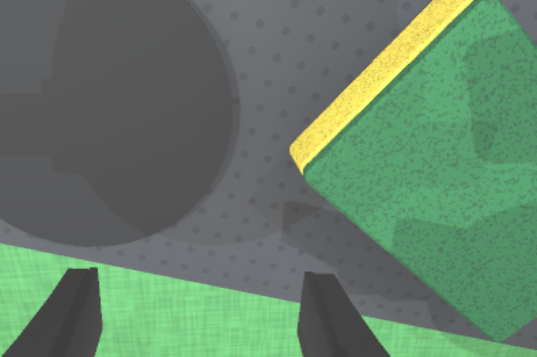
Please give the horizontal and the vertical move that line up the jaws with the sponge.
7.6 centimeters right, 1.3 centimeters up

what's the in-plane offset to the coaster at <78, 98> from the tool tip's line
4.1 centimeters left, 2.8 centimeters up

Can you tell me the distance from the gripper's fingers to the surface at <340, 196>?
6.9 centimeters

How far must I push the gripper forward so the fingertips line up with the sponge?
5.4 centimeters

